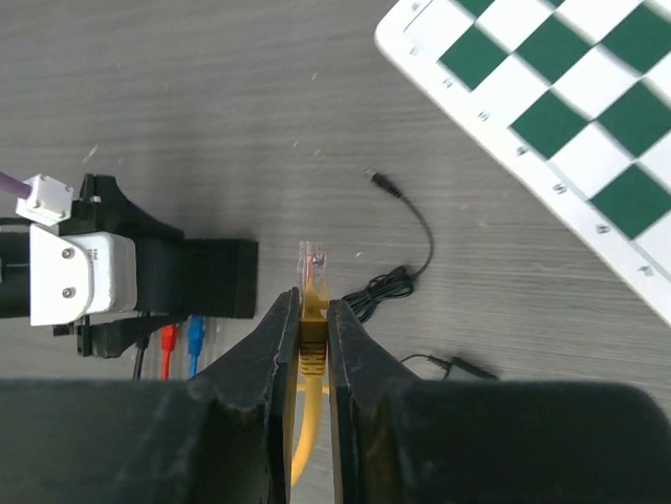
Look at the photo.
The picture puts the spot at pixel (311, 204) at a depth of 14.8 inches.
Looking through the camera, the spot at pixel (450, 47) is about 13.4 inches away.
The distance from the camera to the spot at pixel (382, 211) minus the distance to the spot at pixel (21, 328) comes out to -5.4 inches.
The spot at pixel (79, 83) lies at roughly 18.6 inches from the camera.
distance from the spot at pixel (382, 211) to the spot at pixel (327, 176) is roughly 2.2 inches
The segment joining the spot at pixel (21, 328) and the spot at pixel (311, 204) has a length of 14.6 inches.
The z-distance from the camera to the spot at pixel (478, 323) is 12.9 inches.
